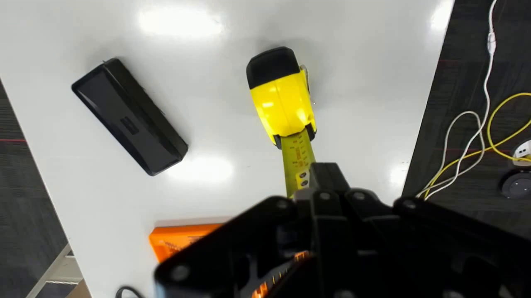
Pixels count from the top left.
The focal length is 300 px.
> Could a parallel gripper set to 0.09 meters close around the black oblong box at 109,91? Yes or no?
yes
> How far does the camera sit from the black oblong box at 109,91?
0.292 meters
